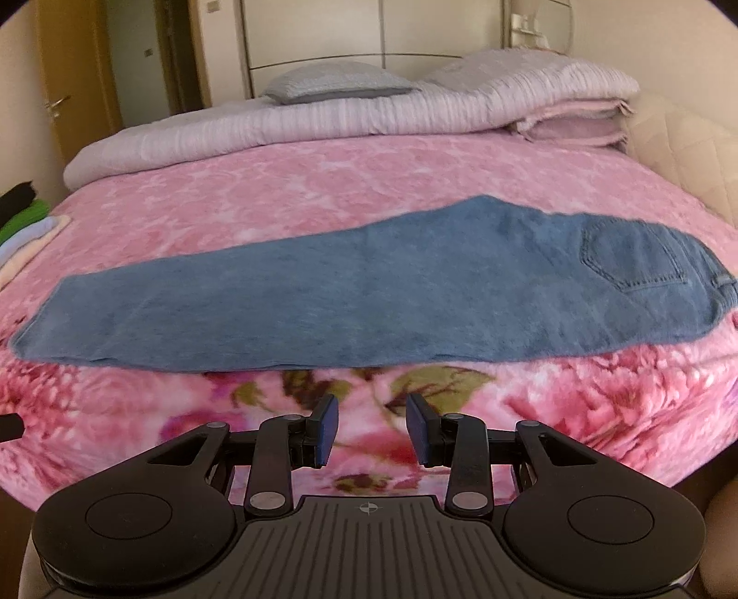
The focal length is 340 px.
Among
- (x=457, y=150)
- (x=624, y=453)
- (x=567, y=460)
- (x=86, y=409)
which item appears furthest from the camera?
(x=457, y=150)

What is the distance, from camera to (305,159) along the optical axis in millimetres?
704

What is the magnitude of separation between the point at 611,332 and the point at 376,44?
2.226 meters

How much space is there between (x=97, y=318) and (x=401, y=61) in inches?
88.07

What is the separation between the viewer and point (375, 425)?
0.228m

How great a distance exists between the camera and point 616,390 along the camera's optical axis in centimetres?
22.7

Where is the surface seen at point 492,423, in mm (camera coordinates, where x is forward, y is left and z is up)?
(224, -88, -74)

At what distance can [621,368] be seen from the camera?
0.240 m

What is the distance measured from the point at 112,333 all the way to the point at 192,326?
11.0 cm

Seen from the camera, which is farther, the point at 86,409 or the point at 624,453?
the point at 86,409

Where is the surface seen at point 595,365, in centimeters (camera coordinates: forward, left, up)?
(24.6, -19.5, -4.1)

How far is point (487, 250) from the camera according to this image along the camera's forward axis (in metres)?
0.362

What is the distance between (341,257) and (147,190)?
0.651 metres

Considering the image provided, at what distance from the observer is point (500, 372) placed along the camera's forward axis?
0.249m

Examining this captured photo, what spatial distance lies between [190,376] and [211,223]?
32.9cm

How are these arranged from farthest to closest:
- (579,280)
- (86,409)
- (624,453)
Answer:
1. (579,280)
2. (86,409)
3. (624,453)

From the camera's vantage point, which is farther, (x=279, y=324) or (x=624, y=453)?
(x=279, y=324)

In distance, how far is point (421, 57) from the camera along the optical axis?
1724 mm

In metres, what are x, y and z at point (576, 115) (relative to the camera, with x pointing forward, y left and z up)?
(0.765, -0.632, 0.613)

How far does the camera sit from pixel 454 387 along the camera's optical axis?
0.800 feet

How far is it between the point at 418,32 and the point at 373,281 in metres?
2.187

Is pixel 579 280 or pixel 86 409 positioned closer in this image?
pixel 86 409

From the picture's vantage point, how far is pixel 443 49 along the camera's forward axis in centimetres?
167.4
